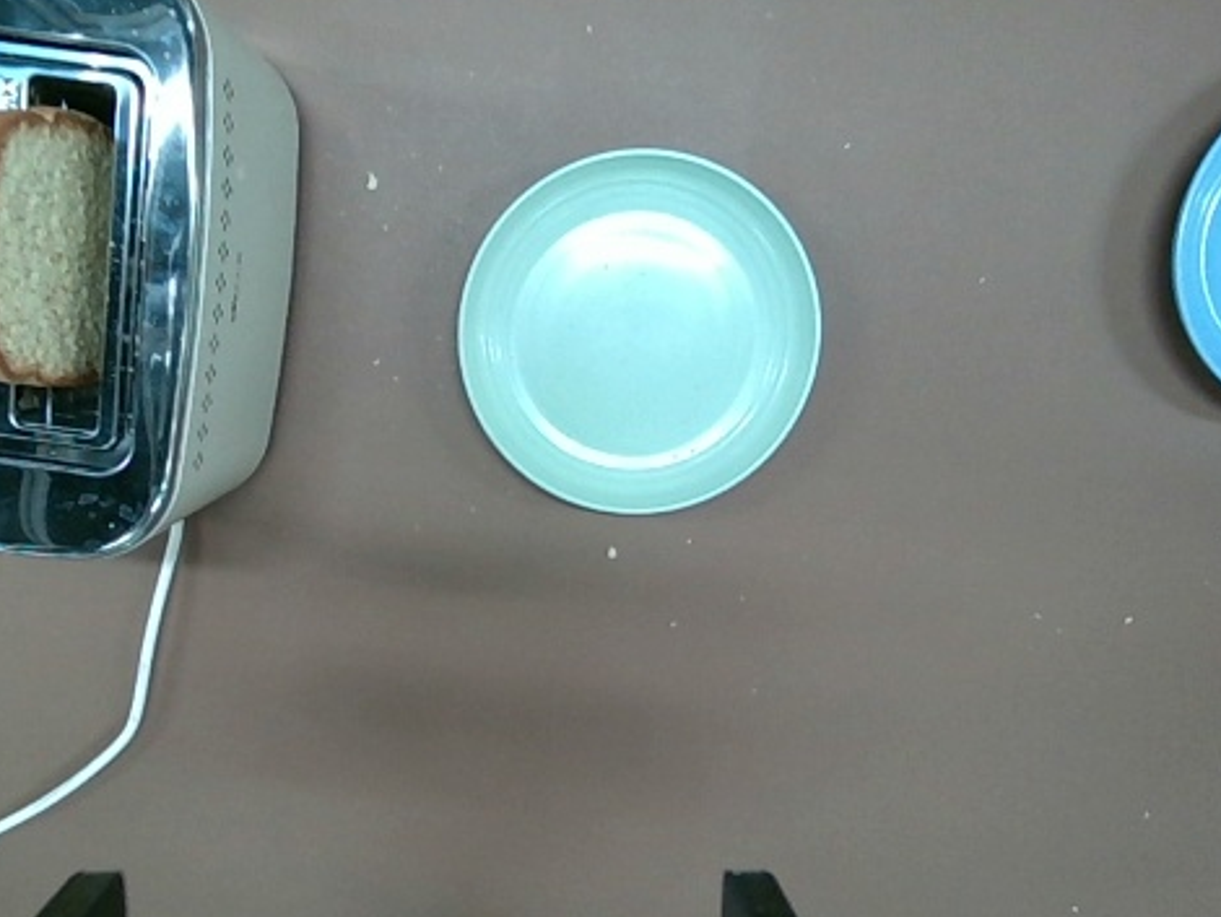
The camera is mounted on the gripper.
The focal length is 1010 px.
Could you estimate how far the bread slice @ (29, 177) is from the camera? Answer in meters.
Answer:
0.371 meters
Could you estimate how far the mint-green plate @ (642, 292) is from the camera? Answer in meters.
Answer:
0.565 meters
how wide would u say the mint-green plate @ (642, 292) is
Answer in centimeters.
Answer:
19.9 centimeters
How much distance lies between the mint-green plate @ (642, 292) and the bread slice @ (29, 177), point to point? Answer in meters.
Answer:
0.322 meters
